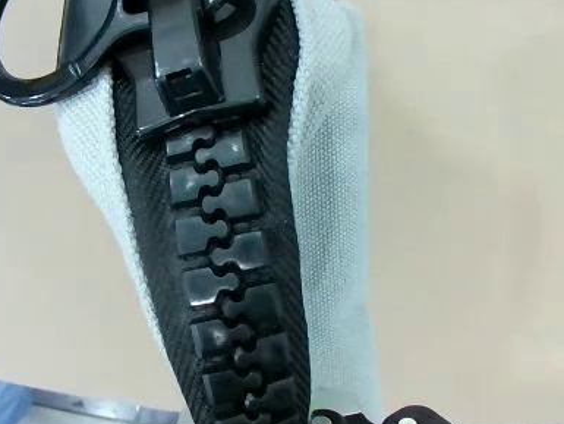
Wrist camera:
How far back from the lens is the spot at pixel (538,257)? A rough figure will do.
14 inches.
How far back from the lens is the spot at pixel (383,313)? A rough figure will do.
15 inches.
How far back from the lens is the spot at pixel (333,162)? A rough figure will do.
4 inches.
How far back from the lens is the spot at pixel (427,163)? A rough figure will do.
13 inches.
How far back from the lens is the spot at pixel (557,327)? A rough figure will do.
14 inches.
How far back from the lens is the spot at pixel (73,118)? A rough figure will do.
4 inches.
